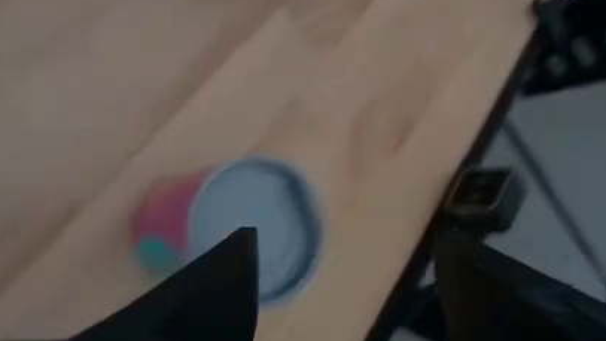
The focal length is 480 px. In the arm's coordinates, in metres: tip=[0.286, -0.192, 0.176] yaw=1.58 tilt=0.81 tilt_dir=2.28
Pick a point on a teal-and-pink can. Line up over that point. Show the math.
Teal-and-pink can: at (252, 192)
Going straight down, the gripper lands at: (116, 245)
Error right in the image ≈ 0.031 m
Error up in the image ≈ 0.023 m
Image right, in the arm's axes = (cos(yaw), sin(yaw)) = (cos(1.58), sin(1.58)) = (-0.009, 1.000)
Image up, in the arm's axes = (-sin(yaw), cos(yaw)) = (-1.000, -0.009)
Move = error right · image right + error up · image up = 0.031 · (-0.009, 1.000) + 0.023 · (-1.000, -0.009) = (-0.023, 0.031) m
Target = tip + move = (0.286, -0.192) + (-0.023, 0.031) = (0.263, -0.161) m
Length of the move = √((-0.023)² + 0.031²) = 0.039 m
Lined up to begin with (within 0.02 m)? 0.039 ≥ 0.02, so no
